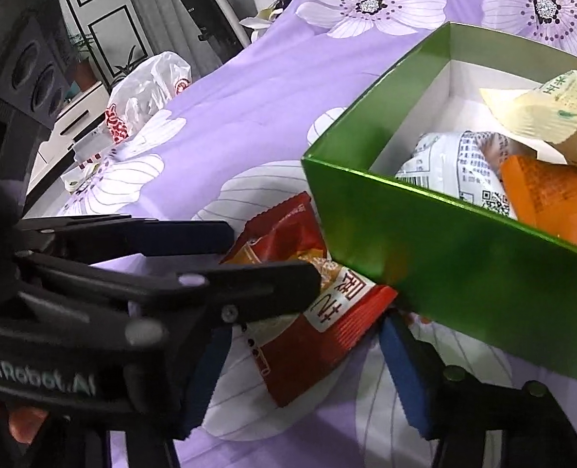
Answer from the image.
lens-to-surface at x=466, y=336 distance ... 10.1 cm
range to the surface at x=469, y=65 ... 17.3 cm
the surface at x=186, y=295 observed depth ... 6.9 cm
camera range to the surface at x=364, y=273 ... 11.4 cm
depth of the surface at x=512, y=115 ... 9.9 cm
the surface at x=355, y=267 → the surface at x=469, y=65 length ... 19.4 cm
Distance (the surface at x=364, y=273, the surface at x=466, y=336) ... 5.1 cm
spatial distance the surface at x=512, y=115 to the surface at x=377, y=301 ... 10.6 cm
